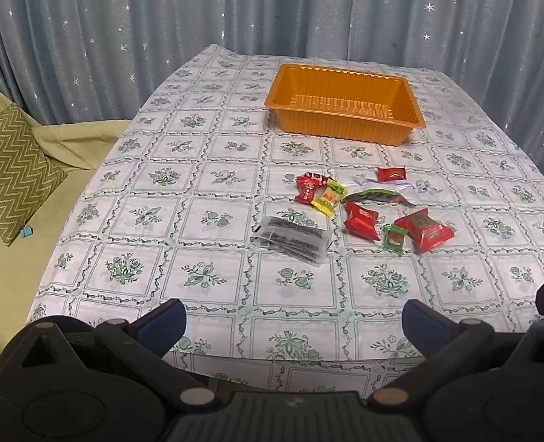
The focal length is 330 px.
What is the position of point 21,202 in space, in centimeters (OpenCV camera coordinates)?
(-82.5, -6.1, 85.1)

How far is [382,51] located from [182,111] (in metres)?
0.704

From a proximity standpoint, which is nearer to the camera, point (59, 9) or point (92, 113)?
point (59, 9)

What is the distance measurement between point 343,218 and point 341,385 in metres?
0.220

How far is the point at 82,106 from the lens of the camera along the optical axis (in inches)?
42.99

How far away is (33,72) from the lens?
3.138ft

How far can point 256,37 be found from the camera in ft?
3.079

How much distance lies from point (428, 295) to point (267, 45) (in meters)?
0.936

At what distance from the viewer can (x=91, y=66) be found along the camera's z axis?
1001mm

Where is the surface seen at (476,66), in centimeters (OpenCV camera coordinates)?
(73.2, -56.6, 93.6)

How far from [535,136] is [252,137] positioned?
1.344m

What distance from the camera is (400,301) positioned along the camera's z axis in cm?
33.2

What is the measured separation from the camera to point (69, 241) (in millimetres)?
398

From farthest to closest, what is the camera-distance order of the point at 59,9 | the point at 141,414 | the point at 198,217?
the point at 59,9 → the point at 198,217 → the point at 141,414

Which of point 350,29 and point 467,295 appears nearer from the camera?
point 467,295

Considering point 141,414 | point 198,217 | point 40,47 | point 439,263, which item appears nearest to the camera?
point 141,414

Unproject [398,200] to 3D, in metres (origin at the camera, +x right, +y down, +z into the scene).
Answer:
(0.181, -0.030, 0.448)

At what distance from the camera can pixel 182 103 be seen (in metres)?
0.672

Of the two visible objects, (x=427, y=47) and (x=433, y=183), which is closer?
(x=433, y=183)

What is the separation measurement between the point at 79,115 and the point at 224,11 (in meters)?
0.705

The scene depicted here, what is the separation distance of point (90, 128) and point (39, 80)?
1.237ft

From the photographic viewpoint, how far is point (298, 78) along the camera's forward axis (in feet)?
2.174

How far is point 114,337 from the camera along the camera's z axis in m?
0.085
